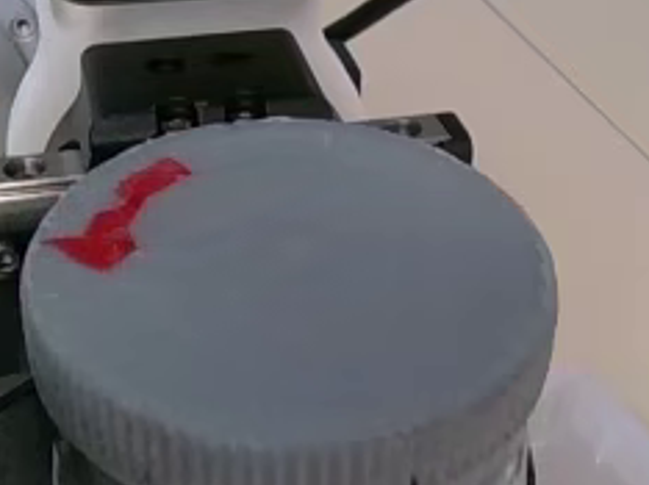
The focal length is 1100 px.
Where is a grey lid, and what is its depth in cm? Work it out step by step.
Pixel: (317, 333)
Edges: (26, 320), (556, 320)
Apparent size = 556 - 26 = 530 px
Real size ~ 4.4 cm
Depth = focal length * real size / apparent size = 1100 * 4.4 / 530 = 9.1 cm
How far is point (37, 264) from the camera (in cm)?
9.5
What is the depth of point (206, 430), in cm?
8.1
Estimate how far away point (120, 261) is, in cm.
9.5
